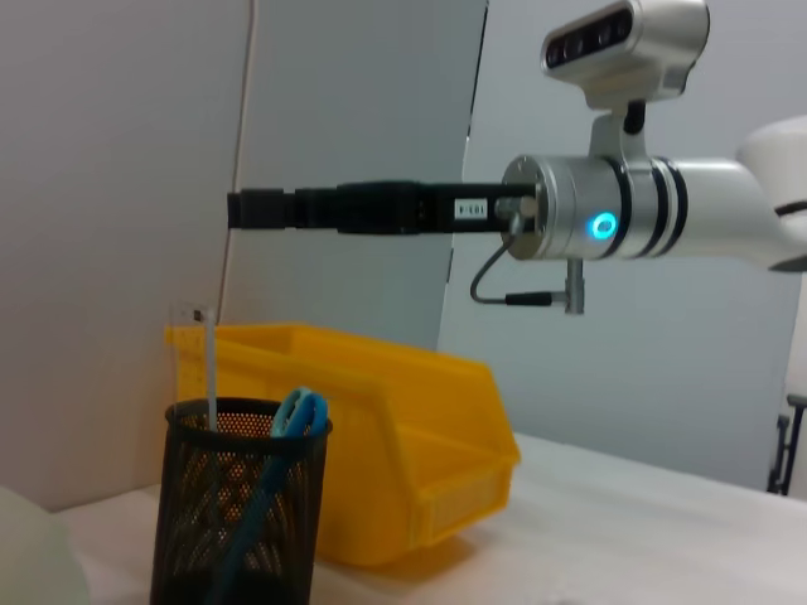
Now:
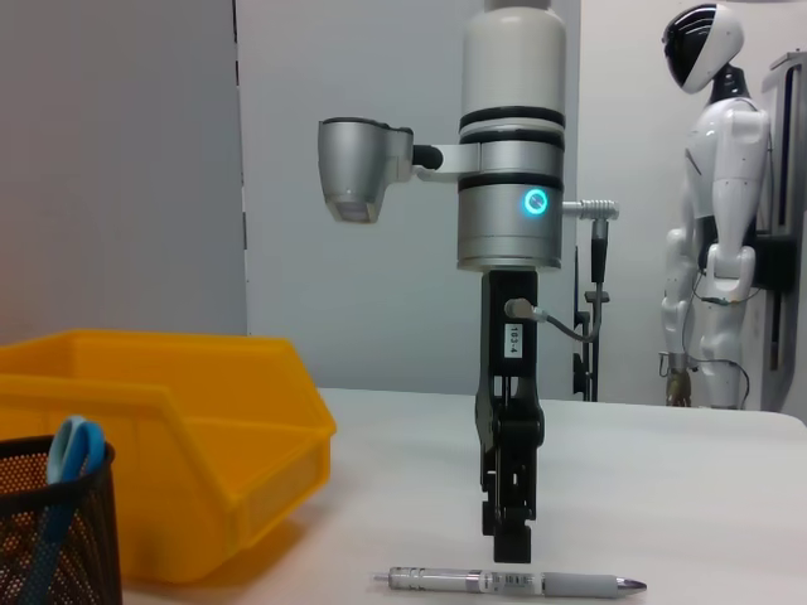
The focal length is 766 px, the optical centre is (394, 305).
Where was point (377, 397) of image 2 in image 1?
[555, 449]
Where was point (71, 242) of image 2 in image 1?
[306, 248]
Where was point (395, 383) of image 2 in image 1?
[573, 440]
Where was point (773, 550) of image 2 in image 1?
out of view
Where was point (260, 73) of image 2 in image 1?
[491, 122]
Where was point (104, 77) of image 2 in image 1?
[358, 108]
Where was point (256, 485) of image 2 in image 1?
[443, 490]
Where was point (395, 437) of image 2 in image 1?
[571, 489]
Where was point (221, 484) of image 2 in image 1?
[413, 479]
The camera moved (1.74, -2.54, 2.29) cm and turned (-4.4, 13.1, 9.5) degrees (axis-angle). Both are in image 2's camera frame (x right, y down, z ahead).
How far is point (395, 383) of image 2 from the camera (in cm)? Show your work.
Match in image 1: (573, 440)
Lens distortion: small
Corrected for the turn = (573, 440) rotated by (4.4, -13.1, -9.5) degrees = (409, 361)
Shift in y = 361 - 383 = -22 px
Pixels from centre = 361 - 305 = 56 px
Depth = (focal length * move down - pixels from centre * move ahead) / shift = (766 * (-2.54) - 56 * 2.29) / (-22) = (-1945.64 - 128.24) / (-22) = -2073.88 / (-22) = 94.3 cm
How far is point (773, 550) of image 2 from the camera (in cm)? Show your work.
Match in image 1: out of view, so can't triangulate
Depth by eye: about 47.4 cm
